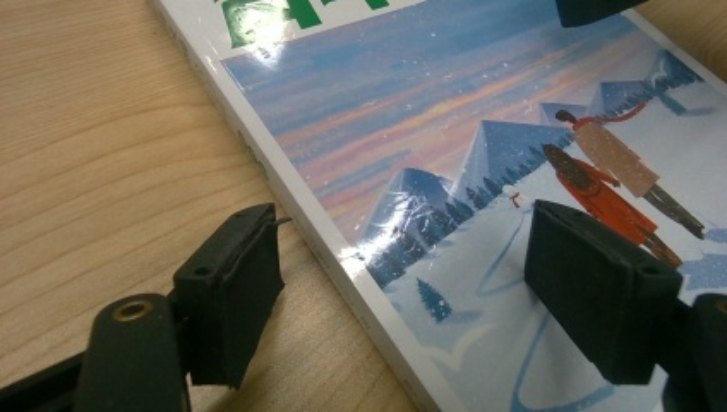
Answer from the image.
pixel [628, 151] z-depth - 13.7 centimeters.
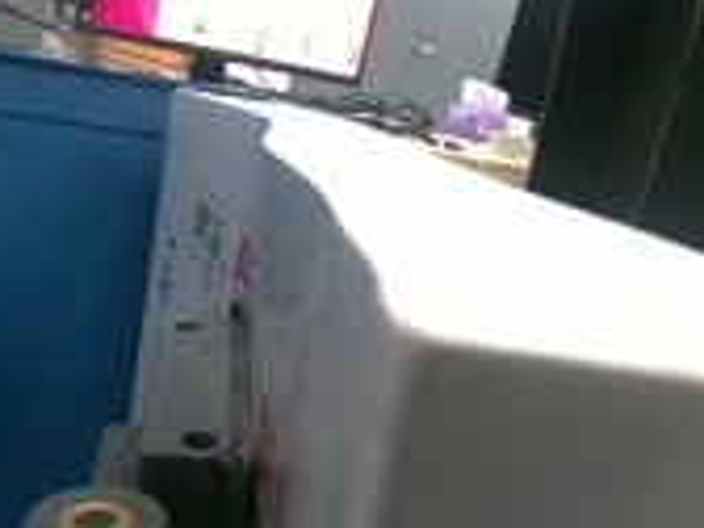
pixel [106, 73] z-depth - 20.2 centimeters.
